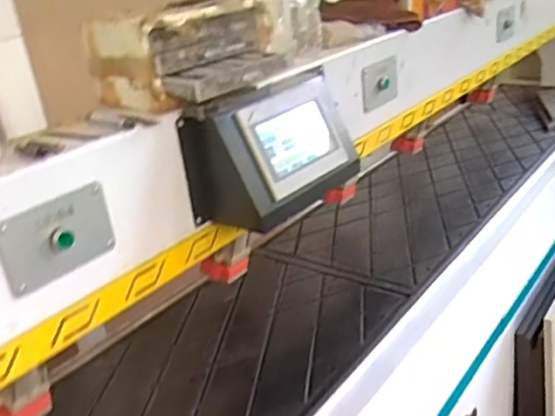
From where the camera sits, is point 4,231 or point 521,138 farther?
point 521,138

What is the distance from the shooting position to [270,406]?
3.320 feet

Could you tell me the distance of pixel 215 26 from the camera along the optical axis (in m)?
0.981

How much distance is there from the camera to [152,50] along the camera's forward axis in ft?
3.005

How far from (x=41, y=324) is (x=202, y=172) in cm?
31.5

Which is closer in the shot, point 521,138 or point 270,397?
point 270,397

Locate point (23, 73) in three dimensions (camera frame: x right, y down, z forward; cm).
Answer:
(-78.7, -41.9, 194.6)

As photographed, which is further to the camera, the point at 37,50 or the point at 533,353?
the point at 37,50

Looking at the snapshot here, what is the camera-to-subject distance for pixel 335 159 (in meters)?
1.069

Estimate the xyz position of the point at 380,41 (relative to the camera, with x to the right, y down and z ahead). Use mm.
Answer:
(236, -379, 1373)

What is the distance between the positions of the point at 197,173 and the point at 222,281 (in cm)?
40.5

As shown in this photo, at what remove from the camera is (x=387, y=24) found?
142.3cm

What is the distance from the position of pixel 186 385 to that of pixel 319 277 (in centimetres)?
40.0

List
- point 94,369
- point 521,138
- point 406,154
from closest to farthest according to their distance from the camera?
point 94,369
point 406,154
point 521,138

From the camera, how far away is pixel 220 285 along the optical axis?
1318 millimetres

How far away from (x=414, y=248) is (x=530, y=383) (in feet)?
1.611

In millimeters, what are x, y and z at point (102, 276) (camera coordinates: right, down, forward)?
(-238, 93, 851)

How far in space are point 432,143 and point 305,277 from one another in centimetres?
95.3

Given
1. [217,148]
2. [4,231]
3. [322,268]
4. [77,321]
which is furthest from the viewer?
[322,268]

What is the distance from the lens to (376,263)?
4.545 feet

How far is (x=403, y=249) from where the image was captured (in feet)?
4.603

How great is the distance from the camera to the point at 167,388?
1084 mm

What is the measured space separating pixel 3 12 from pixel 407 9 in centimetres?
121.3
